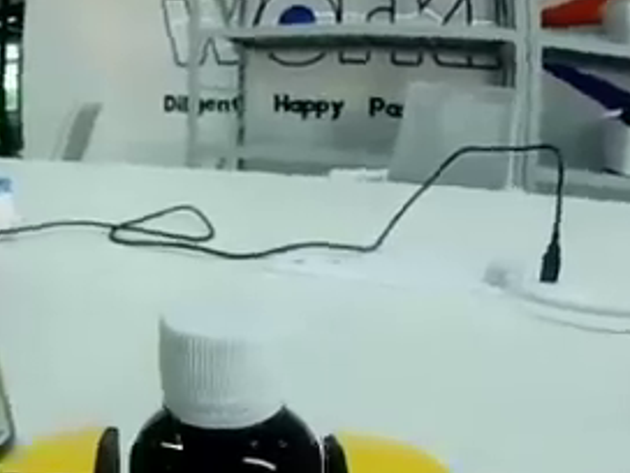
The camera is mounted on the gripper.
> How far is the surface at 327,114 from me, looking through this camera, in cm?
around 261.7 centimeters
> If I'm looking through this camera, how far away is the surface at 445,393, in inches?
around 9.8 inches
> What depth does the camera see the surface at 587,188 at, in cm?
around 189.0 centimeters
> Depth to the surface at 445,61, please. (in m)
around 2.393 meters
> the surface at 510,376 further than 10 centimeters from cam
yes
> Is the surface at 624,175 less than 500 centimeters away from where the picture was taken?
yes
